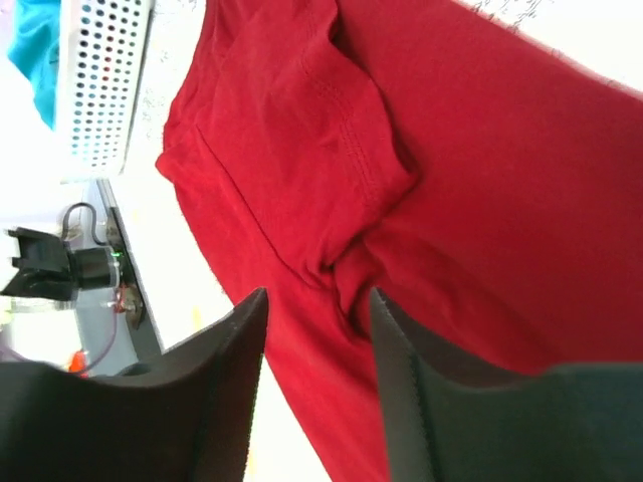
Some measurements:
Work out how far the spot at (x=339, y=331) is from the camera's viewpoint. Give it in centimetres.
22.1 centimetres.
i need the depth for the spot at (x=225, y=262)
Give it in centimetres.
33.4 centimetres.
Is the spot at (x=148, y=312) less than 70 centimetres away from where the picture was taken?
Yep.
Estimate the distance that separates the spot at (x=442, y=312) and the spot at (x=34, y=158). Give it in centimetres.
80.1 centimetres.
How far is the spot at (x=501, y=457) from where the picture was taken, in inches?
1.9 inches.
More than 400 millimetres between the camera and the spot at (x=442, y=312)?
Nope.
